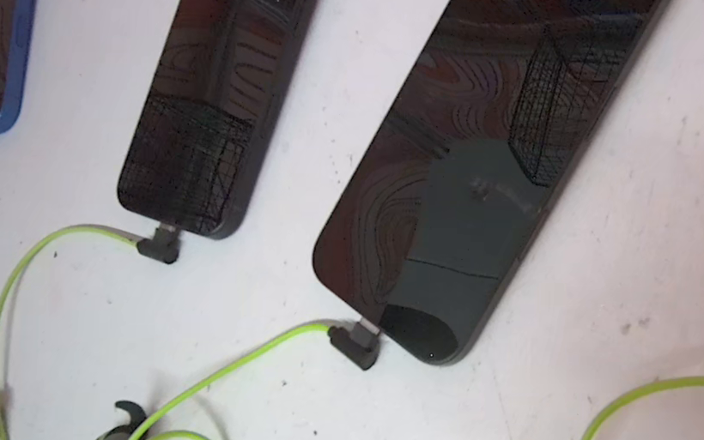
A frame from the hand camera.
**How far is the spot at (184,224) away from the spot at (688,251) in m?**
roughly 0.199 m

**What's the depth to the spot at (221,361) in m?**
roughly 0.241 m

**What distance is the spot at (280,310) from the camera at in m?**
roughly 0.232 m

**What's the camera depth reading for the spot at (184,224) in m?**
roughly 0.266 m

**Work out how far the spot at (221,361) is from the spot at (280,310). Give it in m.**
roughly 0.032 m

